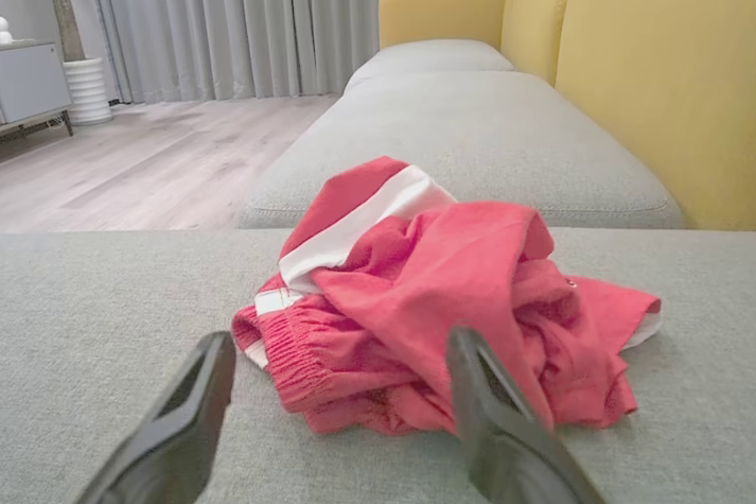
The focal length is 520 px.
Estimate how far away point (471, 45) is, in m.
2.239
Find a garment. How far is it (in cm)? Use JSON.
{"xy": [354, 306], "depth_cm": 21.1}
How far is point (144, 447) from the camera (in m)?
0.078
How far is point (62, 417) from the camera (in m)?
0.256
